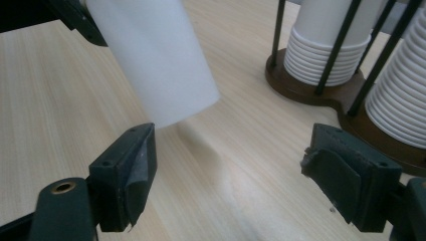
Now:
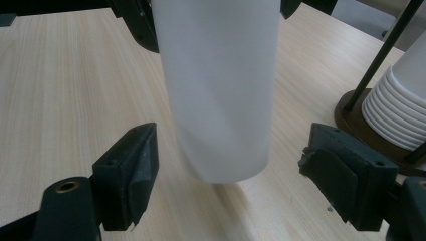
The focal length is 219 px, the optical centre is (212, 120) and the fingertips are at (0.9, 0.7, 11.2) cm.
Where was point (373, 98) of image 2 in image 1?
[287, 52]
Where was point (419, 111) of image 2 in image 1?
[317, 53]
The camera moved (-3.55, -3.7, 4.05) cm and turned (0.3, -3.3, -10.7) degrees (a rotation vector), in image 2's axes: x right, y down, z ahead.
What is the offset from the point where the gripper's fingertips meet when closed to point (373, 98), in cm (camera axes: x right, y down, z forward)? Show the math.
Same point in image 1: (287, 52)
Lens distortion: small
Without the rotation = (287, 52) rotated by (-0.3, 3.3, 10.7) degrees = (313, 68)
Disparity in x = 313 - 373 = -60 px
Pixels from centre = 313 - 212 = 101 px
Depth = (focal length × move right - pixels from centre × move ahead) / disparity = (219 × (-3.55) - 101 × 4.05) / (-60) = (-777.45 - 409.05) / (-60) = -1186.5 / (-60) = 19.8 cm
Right of the camera = (x - centre x) × depth / focal length = (373 - 212) × 19.8 / 219 = 14.6 cm
Down from the camera = (y - centre y) × depth / focal length = (98 - 120) × 19.8 / 219 = -2.0 cm
From the fingertips = (right, down, depth) - fingertips = (14.6, -2.0, 19.8) - (0.9, 0.7, 11.2) = (13.7, -2.7, 8.6) cm
Would the fingertips close on that exact spot? no
